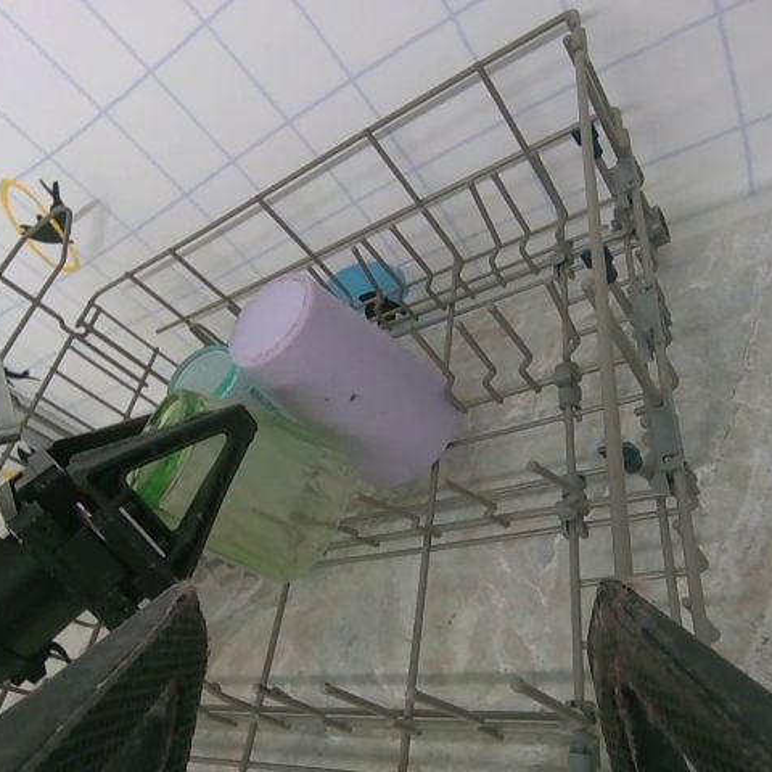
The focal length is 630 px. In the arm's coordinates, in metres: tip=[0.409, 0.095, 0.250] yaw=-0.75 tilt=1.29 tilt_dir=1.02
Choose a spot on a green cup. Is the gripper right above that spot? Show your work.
Green cup: at (272, 484)
Going straight down, the gripper lands: below the picture
Gap right in the picture: about -0.152 m
Gap up in the picture: about 0.151 m
Picture right, in the arm's axes = (cos(yaw), sin(yaw)) = (cos(-0.75), sin(-0.75)) = (0.732, -0.682)
Picture up, in the arm's axes = (-sin(yaw), cos(yaw)) = (0.682, 0.732)
Move = gap right * picture right + gap up * picture up = -0.152 * (0.732, -0.682) + 0.151 * (0.682, 0.732) = (-0.008, 0.214) m
Goal = tip + move = (0.409, 0.095) + (-0.008, 0.214) = (0.401, 0.309) m
Length of the move = sqrt((-0.008)^2 + 0.214^2) = 0.214 m
Lined up (within 0.02 m)? 0.214 >= 0.02, so no
